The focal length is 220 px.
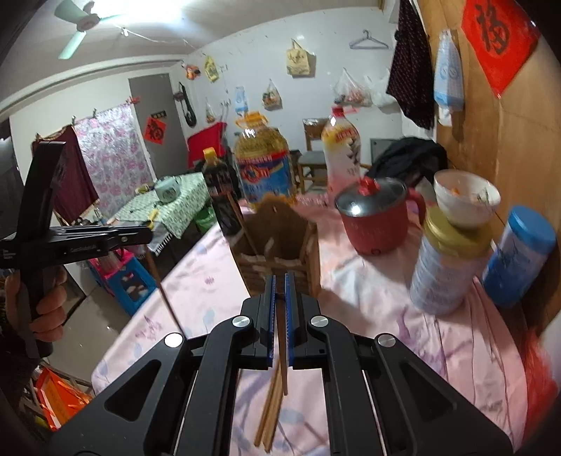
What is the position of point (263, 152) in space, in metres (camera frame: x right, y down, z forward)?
(-0.048, -0.197, 0.569)

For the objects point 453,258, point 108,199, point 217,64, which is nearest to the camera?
point 453,258

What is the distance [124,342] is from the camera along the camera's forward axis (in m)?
0.342

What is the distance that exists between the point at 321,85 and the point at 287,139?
2.661ft

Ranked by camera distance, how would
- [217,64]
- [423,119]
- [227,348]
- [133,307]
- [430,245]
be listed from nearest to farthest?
[227,348]
[430,245]
[423,119]
[133,307]
[217,64]

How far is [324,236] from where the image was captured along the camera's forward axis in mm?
567

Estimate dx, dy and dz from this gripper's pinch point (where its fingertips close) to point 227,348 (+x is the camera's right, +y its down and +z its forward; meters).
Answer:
(-0.020, 0.006, -0.065)

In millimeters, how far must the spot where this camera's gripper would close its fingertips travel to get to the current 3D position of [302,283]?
239

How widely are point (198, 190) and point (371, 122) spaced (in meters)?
1.978

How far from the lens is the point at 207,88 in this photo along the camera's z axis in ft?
8.011

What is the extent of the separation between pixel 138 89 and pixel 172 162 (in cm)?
121.2

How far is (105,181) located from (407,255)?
262.8 centimetres

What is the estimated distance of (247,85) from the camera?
228.4 cm

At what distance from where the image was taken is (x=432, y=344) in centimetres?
25.5

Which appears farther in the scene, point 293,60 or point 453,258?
point 293,60

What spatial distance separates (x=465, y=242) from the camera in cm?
22.1

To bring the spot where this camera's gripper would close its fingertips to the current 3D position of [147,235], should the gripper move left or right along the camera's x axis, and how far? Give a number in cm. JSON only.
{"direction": "left", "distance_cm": 14.7}

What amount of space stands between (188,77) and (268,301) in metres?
3.359

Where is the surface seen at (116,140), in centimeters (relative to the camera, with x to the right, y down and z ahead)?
(-190.1, -97.0, 180.9)

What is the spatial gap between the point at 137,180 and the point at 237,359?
9.143 ft

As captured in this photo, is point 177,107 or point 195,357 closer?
point 195,357

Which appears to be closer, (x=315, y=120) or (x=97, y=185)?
(x=97, y=185)

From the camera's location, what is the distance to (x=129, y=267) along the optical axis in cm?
117.6

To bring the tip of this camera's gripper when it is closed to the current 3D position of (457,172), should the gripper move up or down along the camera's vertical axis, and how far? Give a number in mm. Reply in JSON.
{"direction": "up", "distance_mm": 124}

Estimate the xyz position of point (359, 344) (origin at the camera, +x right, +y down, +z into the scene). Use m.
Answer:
(0.031, 0.047, 0.071)

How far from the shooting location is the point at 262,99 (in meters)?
2.343

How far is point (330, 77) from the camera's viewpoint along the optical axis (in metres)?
1.937
